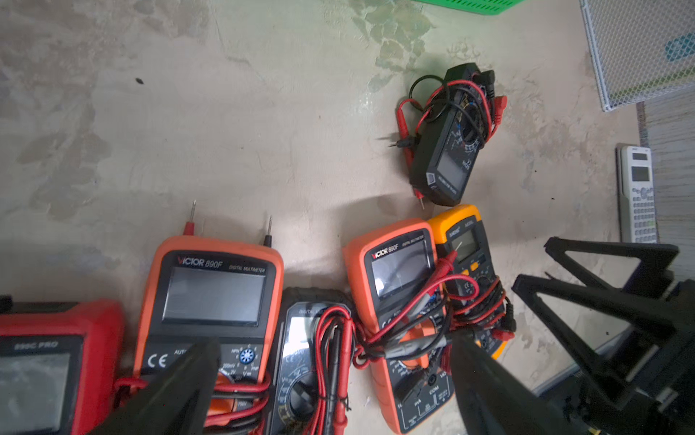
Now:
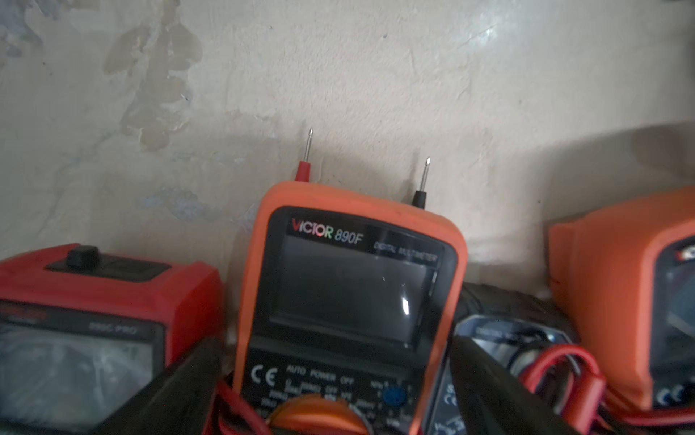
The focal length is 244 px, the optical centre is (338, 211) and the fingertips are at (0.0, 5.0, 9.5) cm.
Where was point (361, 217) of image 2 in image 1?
[221, 252]
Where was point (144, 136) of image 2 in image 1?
[53, 208]
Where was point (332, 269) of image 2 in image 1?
[204, 284]
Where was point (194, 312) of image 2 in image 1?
[103, 328]
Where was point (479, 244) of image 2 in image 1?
[309, 263]
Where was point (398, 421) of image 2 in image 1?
[250, 371]
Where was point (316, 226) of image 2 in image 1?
[193, 260]
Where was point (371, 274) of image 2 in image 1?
[227, 284]
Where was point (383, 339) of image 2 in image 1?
[238, 322]
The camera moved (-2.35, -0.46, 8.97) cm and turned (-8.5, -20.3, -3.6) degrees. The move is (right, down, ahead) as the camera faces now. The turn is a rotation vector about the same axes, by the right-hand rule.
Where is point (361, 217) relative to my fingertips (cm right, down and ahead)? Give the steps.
Same point in image 1: (221, 252)
Lens distortion: small
With the camera's turn undone = (221, 252) rotated by (8.5, 20.3, 3.6) degrees = (315, 209)
Disparity in x = 315 - 361 = -46 px
Pixels from centre = 315 - 338 = -23 px
Depth = (focal length * move right - pixels from centre * move ahead) / disparity = (244 * (-2.35) - (-23) * 8.97) / (-46) = (-573.4 - (-206.31)) / (-46) = -367.09 / (-46) = 8.0 cm
Right of the camera = (x - centre x) * depth / focal length = (361 - 338) * 8.0 / 244 = 0.8 cm
Down from the camera = (y - centre y) * depth / focal length = (217 - 211) * 8.0 / 244 = 0.2 cm
Offset = (right, down, depth) - fingertips = (0.8, 0.2, 8.0) - (0.0, 5.0, 9.5) = (0.8, -4.8, -1.5) cm
Is that point where the fingertips would close? no
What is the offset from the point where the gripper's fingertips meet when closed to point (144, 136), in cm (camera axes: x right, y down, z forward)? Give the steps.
Same point in image 1: (53, 208)
Lens distortion: small
With the camera's turn undone = (53, 208) rotated by (8.5, 20.3, 3.6) degrees = (201, 165)
Disparity in x = 201 - 144 = 57 px
Pixels from centre = 201 - 338 = -137 px
Depth = (focal length * move right - pixels from centre * move ahead) / disparity = (244 * (-2.35) - (-137) * 8.97) / 57 = (-573.4 - (-1228.89)) / 57 = 655.49 / 57 = 11.5 cm
Right of the camera ≈ -9.1 cm
Down from the camera ≈ -3.3 cm
Offset = (right, down, depth) - fingertips = (-9.1, -3.3, 11.5) - (0.0, 5.0, 9.5) = (-9.1, -8.3, 2.0) cm
Is that point where the fingertips would close? no
